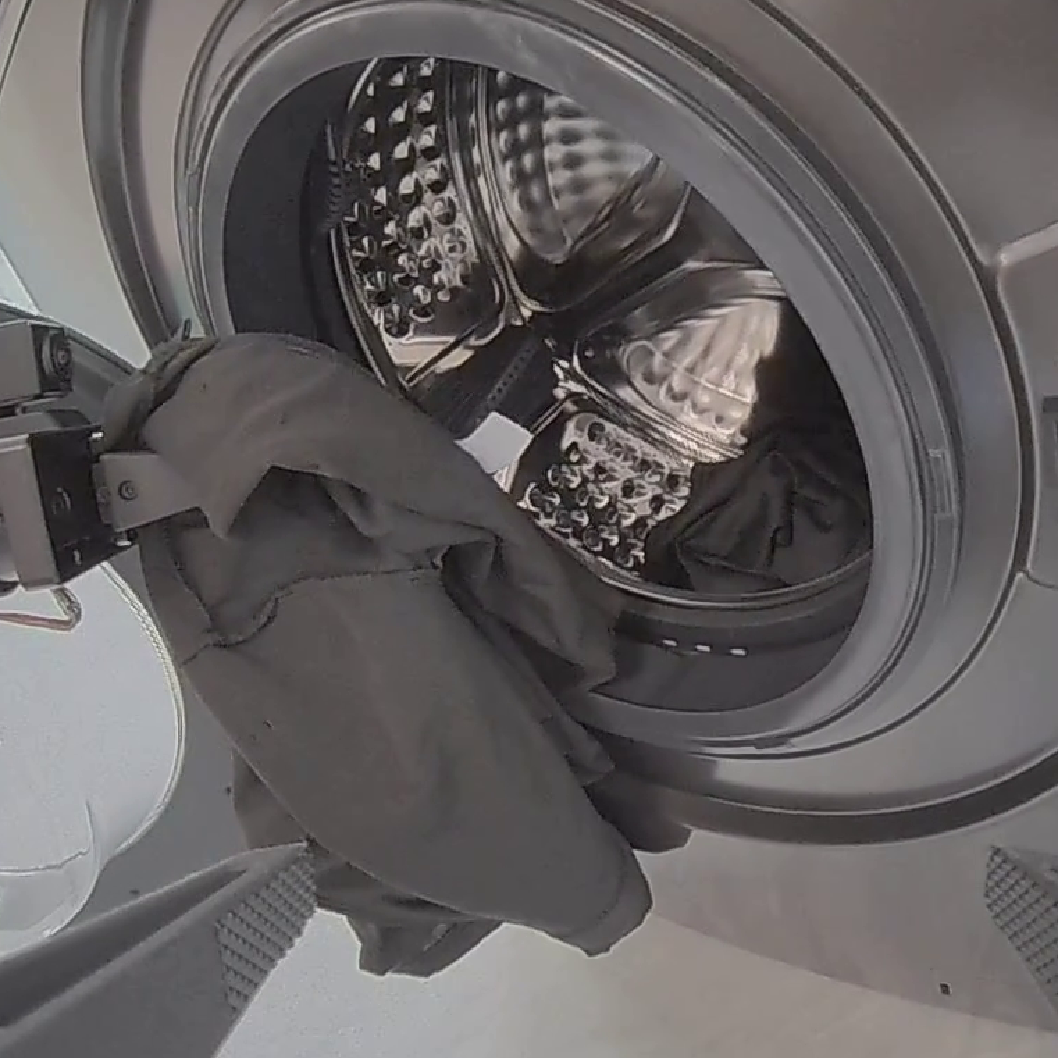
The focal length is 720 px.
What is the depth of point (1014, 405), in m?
0.146
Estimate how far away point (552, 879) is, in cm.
28.0
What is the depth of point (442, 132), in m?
0.504
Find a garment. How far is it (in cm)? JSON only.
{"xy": [384, 637], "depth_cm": 24.4}
